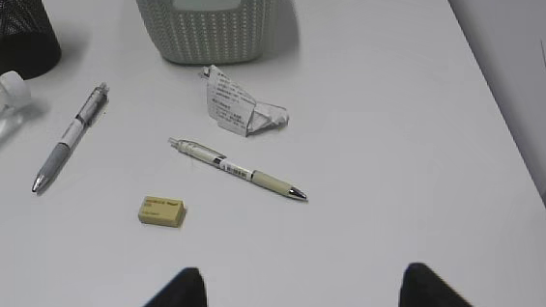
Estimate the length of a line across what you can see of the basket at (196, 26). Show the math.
True size ≈ 13.1 cm
Edges: (146, 26), (273, 26)
Apparent size = 273 − 146 = 127 px
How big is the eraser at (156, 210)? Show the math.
True size ≈ 3.5 cm
Edges: (140, 208), (183, 214)
Apparent size = √((183 − 140)² + (214 − 208)²) = 43 px
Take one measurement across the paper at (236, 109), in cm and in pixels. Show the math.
True size ≈ 4.1 cm
Edges: (225, 128), (247, 93)
Apparent size = √((247 − 225)² + (128 − 93)²) = 41 px
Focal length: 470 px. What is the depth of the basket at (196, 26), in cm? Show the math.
Distance from the camera = focal length × true size ÷ apparent size = 470 × 13.1 ÷ 127 = 48.5 cm
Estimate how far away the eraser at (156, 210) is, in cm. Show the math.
Distance from the camera = focal length × true size ÷ apparent size = 470 × 3.5 ÷ 43 = 38.3 cm
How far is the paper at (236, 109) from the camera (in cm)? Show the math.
Distance from the camera = focal length × true size ÷ apparent size = 470 × 4.1 ÷ 41 = 47.0 cm
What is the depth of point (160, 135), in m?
0.46
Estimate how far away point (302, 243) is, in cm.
39.7
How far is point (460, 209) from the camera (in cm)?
42.9
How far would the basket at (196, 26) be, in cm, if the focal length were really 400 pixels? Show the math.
Distance from the camera = focal length × true size ÷ apparent size = 400 × 13.1 ÷ 127 = 41.3 cm
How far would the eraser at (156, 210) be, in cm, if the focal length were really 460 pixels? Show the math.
Distance from the camera = focal length × true size ÷ apparent size = 460 × 3.5 ÷ 43 = 37.4 cm
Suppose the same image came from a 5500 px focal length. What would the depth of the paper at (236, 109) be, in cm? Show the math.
Distance from the camera = focal length × true size ÷ apparent size = 5500 × 4.1 ÷ 41 = 550.0 cm
